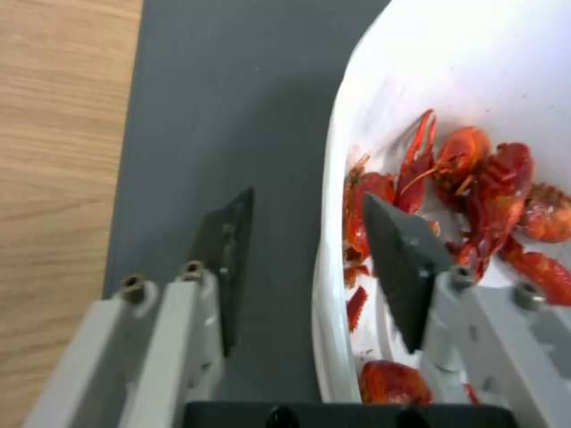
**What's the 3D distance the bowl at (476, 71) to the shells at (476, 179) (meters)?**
~0.047 m

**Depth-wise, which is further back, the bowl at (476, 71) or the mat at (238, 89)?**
the mat

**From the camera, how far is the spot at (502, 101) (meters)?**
~0.171 m

